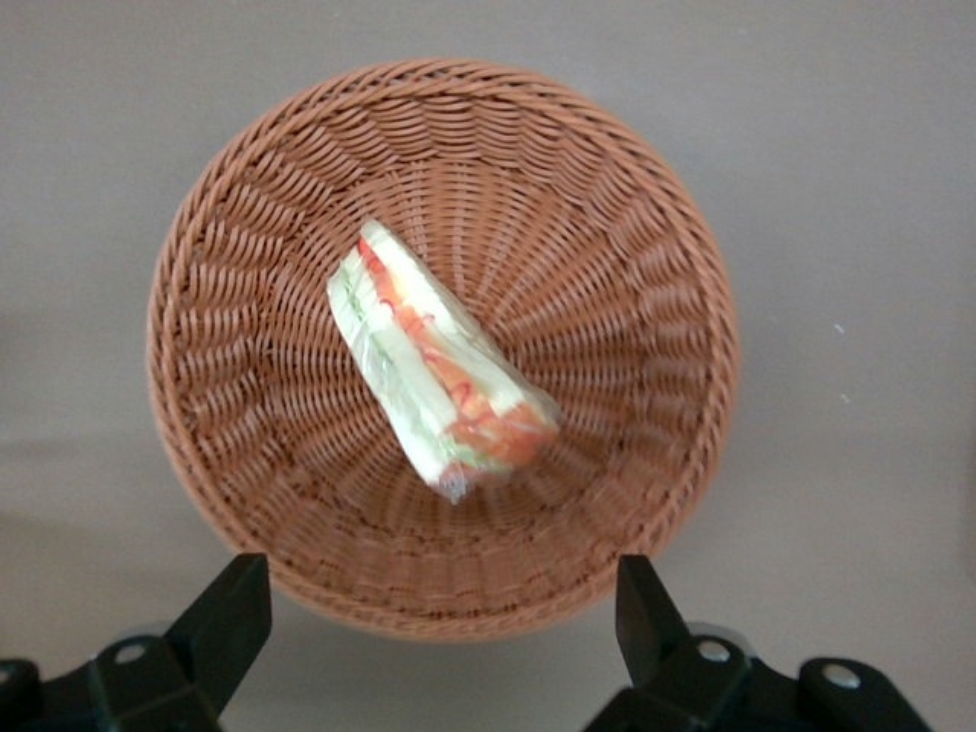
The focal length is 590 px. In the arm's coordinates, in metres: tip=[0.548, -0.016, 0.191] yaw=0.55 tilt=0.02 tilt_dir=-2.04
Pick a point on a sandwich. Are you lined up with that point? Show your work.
Sandwich: at (438, 360)
Going straight down, the gripper lands at: (461, 488)
Gap right in the image ~ -0.010 m
Gap up in the image ~ 0.043 m
Image right, in the arm's axes = (cos(yaw), sin(yaw)) = (cos(0.55), sin(0.55)) = (0.853, 0.523)
Image up, in the arm's axes = (-sin(yaw), cos(yaw)) = (-0.523, 0.853)
Move = gap right * image right + gap up * image up = -0.010 * (0.853, 0.523) + 0.043 * (-0.523, 0.853) = (-0.031, 0.031) m
New position = tip + move = (0.548, -0.016) + (-0.031, 0.031) = (0.517, 0.015) m
Distance to move = sqrt((-0.031)**2 + 0.031**2) = 0.044 m
Lined up (within 0.02 m)? 0.044 >= 0.02, so no
